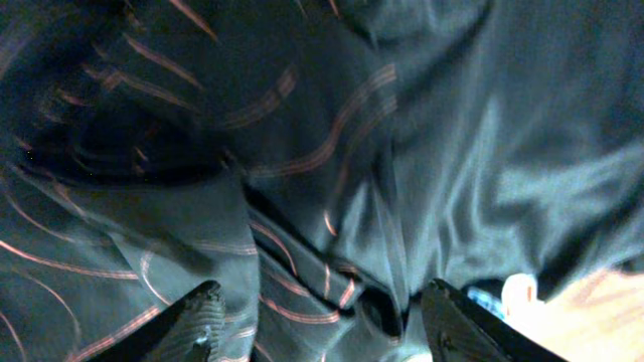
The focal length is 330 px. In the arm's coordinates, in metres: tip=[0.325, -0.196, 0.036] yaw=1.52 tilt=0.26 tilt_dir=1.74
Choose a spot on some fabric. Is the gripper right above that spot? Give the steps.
Fabric: at (171, 144)
Spot straight below the gripper: (303, 243)
Error right in the image ≈ -0.040 m
Error up in the image ≈ 0.038 m
Image right, in the arm's axes = (cos(yaw), sin(yaw)) = (cos(1.52), sin(1.52)) = (0.051, 0.999)
Image up, in the arm's axes = (-sin(yaw), cos(yaw)) = (-0.999, 0.051)
Move = error right × image right + error up × image up = -0.040 × (0.051, 0.999) + 0.038 × (-0.999, 0.051) = (-0.040, -0.038) m
Goal = tip + move = (0.325, -0.196) + (-0.040, -0.038) = (0.285, -0.234) m
Length of the move = √((-0.040)² + (-0.038)²) = 0.055 m
Lined up (within 0.02 m)? 0.055 ≥ 0.02, so no
